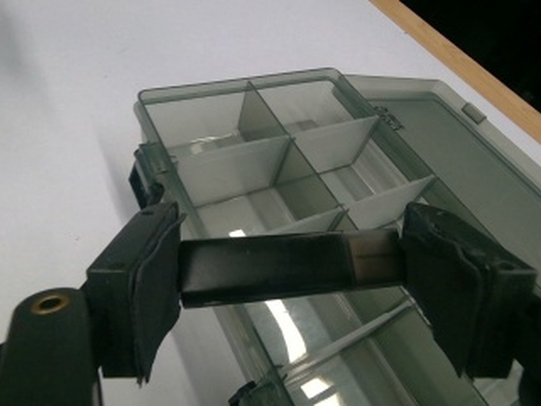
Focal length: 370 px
Question: What depth does the camera see the dark flat strip at pixel (x=286, y=268) at in centimeters?
Answer: 8.4 cm

Question: How much distance separates the camera from the spot at (x=494, y=161) in centimeters?
Answer: 28.7 cm

Question: Is the camera closer to the spot at (x=12, y=283) than to the spot at (x=482, y=208)? Return a boolean.
Answer: true

Question: Find the distance between the spot at (x=38, y=283) and the camera. Report lengths in centimeters.
Answer: 15.4 cm

Question: From the camera's viewpoint, is the spot at (x=521, y=188) closer in than the spot at (x=244, y=21)? Return a boolean.
Answer: true

Question: distance from camera to the spot at (x=271, y=364) in centimeters?
Answer: 11.7 cm

Question: Between the dark flat strip at pixel (x=286, y=268) and the spot at (x=521, y=188), what's the distance in centimeters?
Answer: 26.4 cm

Question: If I drew a straight line from the spot at (x=482, y=208) to the spot at (x=244, y=21), how long would it be in centimeters?
Answer: 25.3 cm

